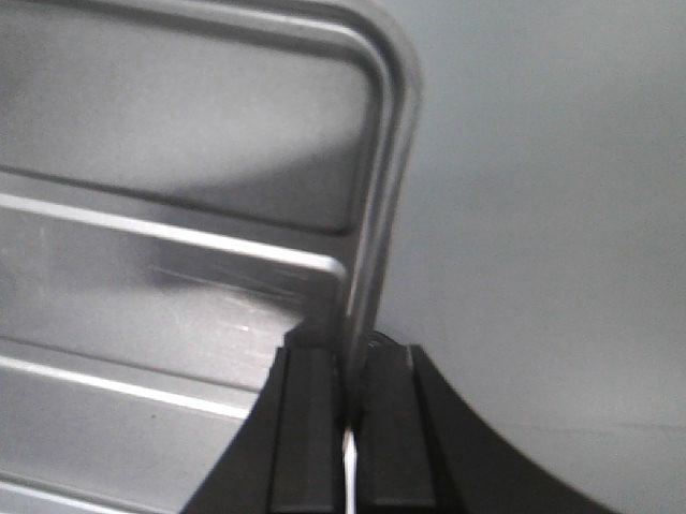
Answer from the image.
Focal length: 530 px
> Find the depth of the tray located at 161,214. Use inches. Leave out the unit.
5.2
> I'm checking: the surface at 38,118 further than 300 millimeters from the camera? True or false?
False.
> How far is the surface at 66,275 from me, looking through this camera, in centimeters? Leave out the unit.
14.2
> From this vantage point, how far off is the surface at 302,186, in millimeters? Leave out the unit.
127
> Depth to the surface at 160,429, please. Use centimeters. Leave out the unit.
15.7
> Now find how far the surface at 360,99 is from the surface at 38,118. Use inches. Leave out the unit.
3.2
